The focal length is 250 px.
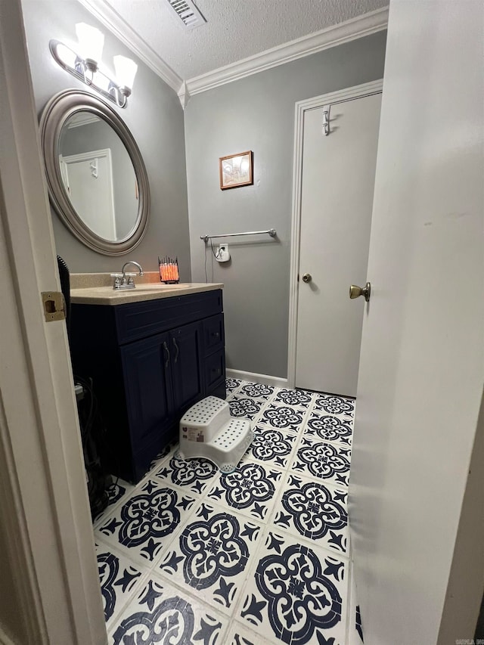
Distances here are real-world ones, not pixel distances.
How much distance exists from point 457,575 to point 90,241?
170cm

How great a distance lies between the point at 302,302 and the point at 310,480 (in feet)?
3.75

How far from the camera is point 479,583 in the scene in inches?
9.1

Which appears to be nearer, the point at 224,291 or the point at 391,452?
the point at 391,452

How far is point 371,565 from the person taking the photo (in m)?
0.55

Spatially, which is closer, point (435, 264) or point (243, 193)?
point (435, 264)

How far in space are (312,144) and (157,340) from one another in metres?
1.60

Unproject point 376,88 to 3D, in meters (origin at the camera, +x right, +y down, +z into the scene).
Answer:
(0.79, -1.38, 1.47)

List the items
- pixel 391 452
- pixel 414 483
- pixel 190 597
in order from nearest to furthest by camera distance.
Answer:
pixel 414 483 < pixel 391 452 < pixel 190 597

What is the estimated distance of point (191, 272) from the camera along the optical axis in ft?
7.21

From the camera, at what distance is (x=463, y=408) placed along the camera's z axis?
0.78 feet

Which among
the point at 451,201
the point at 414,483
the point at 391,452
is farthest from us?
the point at 391,452

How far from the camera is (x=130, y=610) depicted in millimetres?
718

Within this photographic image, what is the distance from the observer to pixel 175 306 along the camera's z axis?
132cm

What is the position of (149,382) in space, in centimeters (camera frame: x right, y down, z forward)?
(-44, 29, 118)

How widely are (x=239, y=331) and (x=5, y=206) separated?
1.80 m

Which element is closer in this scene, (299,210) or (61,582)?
(61,582)

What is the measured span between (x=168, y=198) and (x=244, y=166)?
0.62 meters

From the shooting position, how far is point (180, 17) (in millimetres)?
1363

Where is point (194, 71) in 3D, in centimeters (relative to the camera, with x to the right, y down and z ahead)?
(-34, -178, 177)

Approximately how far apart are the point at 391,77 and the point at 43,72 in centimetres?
147

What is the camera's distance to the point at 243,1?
1312 millimetres

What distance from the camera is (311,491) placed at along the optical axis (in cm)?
110
